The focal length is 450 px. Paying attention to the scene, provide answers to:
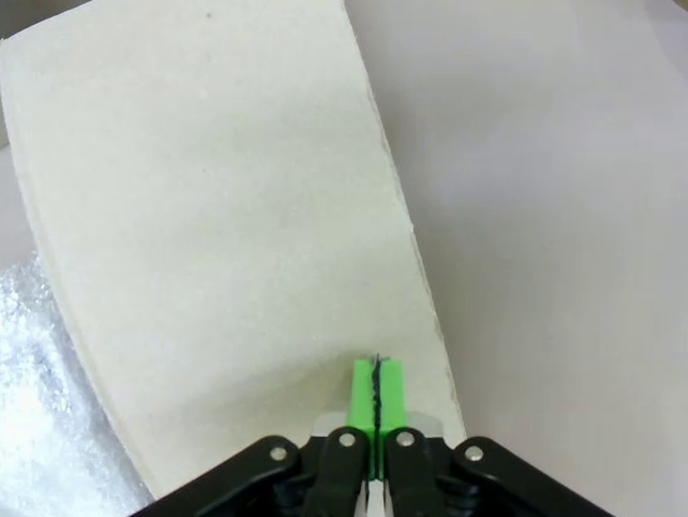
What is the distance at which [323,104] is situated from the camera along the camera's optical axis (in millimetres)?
137

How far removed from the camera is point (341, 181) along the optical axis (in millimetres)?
138

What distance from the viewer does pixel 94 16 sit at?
0.391ft

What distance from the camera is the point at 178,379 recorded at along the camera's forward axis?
0.452 ft

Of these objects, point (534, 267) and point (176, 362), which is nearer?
point (176, 362)

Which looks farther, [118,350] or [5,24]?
[5,24]

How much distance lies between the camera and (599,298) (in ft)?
0.70

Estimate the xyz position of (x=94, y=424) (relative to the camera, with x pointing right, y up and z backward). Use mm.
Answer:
(-170, -112, -260)

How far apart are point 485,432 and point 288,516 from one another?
0.565 ft

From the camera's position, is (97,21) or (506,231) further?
(506,231)

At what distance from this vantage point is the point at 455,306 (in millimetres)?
223

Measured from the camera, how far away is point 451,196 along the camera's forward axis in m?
0.21

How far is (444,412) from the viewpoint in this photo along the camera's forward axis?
15.5 cm

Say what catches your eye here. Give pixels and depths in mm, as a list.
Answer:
- wrap [13,377]: 262 mm

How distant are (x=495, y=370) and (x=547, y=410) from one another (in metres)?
0.04

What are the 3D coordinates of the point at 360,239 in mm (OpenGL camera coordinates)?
(5, 6, -139)

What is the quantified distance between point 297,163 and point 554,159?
13.5 cm

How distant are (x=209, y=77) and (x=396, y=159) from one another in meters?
0.10
